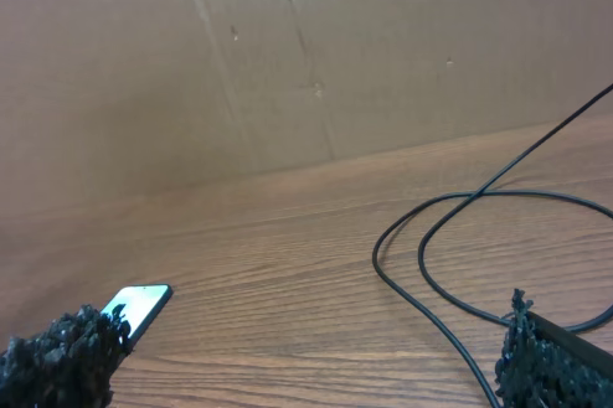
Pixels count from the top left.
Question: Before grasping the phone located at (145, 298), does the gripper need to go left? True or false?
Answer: True

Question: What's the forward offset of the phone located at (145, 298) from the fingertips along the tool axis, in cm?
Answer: Roughly 27.8 cm ahead of the tips.

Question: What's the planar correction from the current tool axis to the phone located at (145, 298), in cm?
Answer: Move 18.9 cm to the left and 23.0 cm down.

